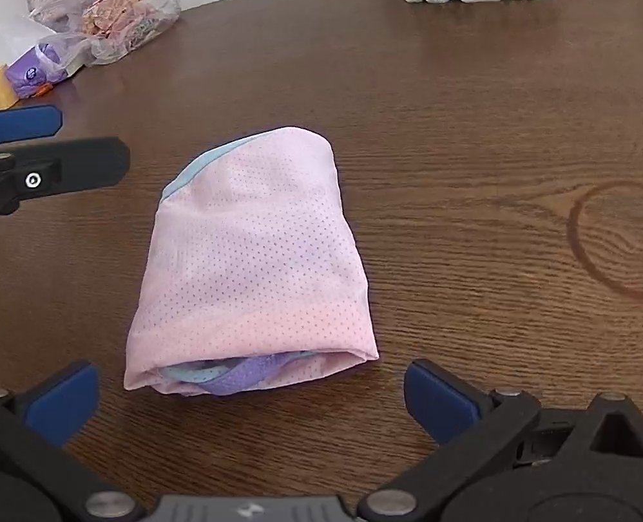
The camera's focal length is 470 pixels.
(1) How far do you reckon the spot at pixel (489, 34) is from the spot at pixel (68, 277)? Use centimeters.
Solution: approx. 39.5 cm
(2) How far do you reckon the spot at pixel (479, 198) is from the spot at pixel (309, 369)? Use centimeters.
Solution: approx. 12.6 cm
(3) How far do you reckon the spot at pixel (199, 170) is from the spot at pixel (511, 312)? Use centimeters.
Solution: approx. 17.5 cm
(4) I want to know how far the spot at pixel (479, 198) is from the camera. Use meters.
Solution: approx. 0.242 m
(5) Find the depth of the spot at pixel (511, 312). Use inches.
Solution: approx. 7.6 in
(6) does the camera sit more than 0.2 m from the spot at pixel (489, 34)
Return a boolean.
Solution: true
